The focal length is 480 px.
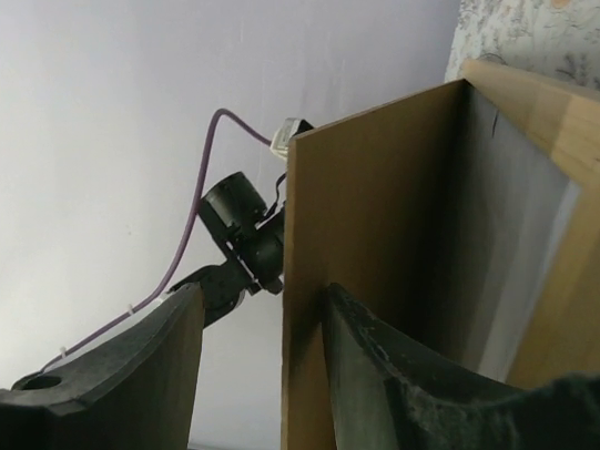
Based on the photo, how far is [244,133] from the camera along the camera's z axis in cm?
66.0

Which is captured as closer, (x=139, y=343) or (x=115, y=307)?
(x=139, y=343)

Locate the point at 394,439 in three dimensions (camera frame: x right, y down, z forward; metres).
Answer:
(0.012, 0.028, 0.064)

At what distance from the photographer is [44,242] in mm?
746

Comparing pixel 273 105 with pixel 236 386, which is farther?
pixel 236 386

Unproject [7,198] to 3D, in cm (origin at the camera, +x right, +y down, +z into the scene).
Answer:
(-46.4, -4.2, 72.3)

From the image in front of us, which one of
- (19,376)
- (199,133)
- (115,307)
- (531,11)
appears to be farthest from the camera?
(19,376)

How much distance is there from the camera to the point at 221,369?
815mm

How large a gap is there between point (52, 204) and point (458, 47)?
23.92 inches

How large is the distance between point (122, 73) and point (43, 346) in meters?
0.517

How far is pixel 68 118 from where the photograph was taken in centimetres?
66.6

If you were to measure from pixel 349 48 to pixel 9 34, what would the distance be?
463 mm

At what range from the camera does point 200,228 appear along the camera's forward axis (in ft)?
2.350

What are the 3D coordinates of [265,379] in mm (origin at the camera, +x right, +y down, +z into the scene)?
(-60, 266, 815)

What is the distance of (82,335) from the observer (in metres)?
0.810

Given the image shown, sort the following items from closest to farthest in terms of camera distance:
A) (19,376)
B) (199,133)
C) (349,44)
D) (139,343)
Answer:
(139,343)
(349,44)
(199,133)
(19,376)

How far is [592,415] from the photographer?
0.033m

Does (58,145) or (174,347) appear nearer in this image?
(174,347)

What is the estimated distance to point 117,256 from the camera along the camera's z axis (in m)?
0.746

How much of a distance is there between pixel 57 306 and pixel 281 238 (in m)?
0.501

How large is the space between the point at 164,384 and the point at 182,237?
65.3cm

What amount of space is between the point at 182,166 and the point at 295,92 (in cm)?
19.3

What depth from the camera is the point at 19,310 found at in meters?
0.804
